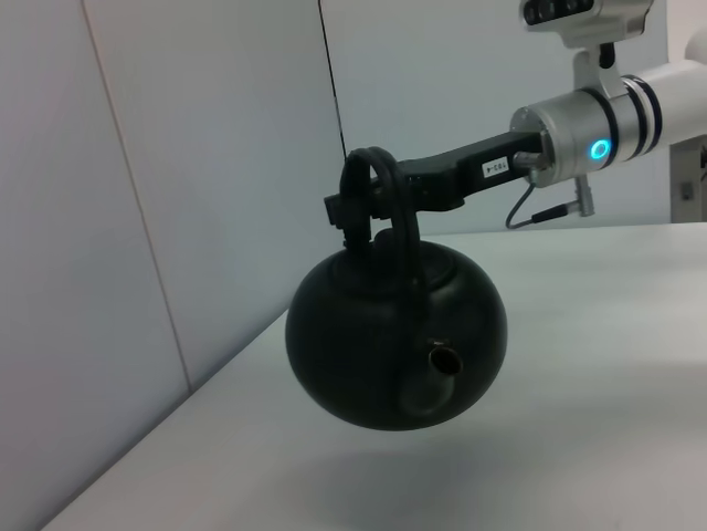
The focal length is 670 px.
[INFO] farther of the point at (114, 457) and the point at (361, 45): point at (361, 45)
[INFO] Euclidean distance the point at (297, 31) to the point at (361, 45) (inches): 3.6
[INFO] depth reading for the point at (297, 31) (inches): 31.7
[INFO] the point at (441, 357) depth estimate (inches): 13.5
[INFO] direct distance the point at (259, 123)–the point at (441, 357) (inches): 18.0
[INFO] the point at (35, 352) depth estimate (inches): 18.6
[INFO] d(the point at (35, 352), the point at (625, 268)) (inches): 21.7
